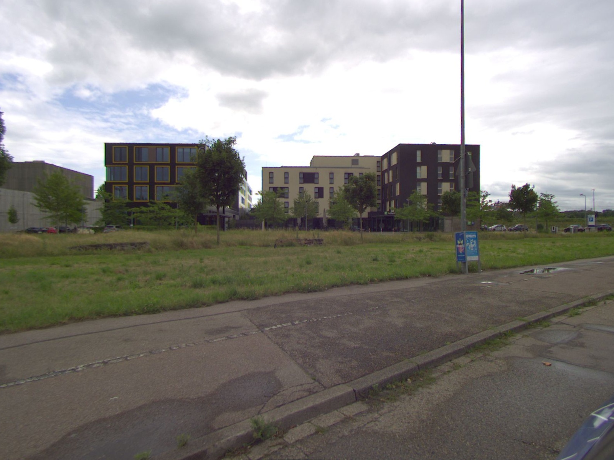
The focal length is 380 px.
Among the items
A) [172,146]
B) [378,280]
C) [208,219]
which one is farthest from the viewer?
[208,219]

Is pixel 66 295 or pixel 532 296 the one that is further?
pixel 532 296

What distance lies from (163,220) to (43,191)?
1680 centimetres

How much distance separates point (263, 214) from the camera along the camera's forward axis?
4830cm

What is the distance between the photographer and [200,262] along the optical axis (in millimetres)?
13838

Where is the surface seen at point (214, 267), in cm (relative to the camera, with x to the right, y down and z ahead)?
(-292, 113, 1195)

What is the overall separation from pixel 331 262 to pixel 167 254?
8739 mm

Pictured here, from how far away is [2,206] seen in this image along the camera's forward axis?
68.2 metres

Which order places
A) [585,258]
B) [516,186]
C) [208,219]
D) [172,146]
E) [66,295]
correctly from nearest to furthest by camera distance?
[66,295]
[585,258]
[516,186]
[172,146]
[208,219]

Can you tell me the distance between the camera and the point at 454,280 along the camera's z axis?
998cm

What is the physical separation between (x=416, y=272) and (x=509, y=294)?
9.44 feet

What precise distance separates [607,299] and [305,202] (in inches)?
2323

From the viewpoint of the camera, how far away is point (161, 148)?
68.3 m

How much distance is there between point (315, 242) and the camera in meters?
25.8

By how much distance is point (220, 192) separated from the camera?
23.3 meters

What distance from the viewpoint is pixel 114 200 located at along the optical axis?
2666 inches

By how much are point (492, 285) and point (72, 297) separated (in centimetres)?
899

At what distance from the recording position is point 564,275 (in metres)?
10.9

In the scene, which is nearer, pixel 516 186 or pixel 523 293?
pixel 523 293

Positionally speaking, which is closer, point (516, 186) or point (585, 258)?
point (585, 258)

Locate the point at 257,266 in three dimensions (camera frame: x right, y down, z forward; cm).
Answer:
(-163, 117, 1249)

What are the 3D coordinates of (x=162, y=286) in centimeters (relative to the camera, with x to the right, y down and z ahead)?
(-317, 119, 830)

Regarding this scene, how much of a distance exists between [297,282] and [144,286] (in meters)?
3.50
